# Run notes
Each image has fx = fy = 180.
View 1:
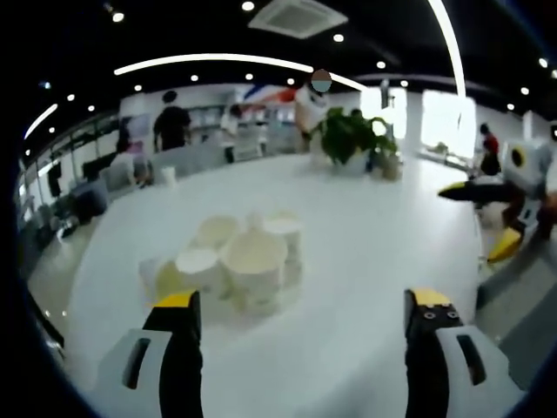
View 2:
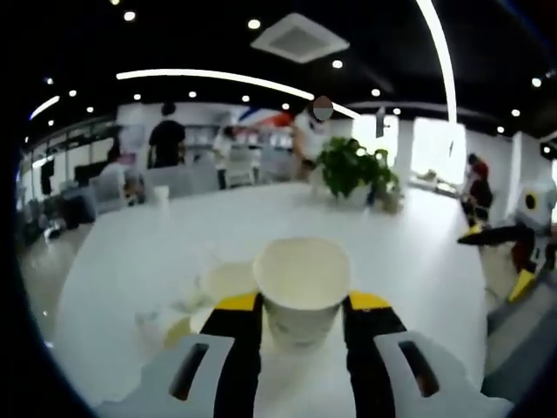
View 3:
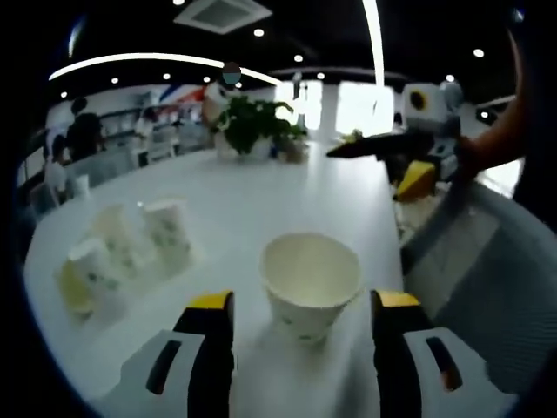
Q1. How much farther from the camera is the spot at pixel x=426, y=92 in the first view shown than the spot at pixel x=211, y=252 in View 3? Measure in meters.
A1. 3.036

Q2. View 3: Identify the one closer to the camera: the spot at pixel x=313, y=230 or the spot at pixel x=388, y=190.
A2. spot at pixel x=313, y=230

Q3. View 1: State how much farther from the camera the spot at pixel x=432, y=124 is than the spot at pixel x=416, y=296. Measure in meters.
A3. 3.461

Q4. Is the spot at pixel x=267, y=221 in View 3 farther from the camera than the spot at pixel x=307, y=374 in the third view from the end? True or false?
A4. True.

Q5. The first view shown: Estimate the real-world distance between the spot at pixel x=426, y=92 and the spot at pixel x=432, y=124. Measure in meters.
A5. 0.966

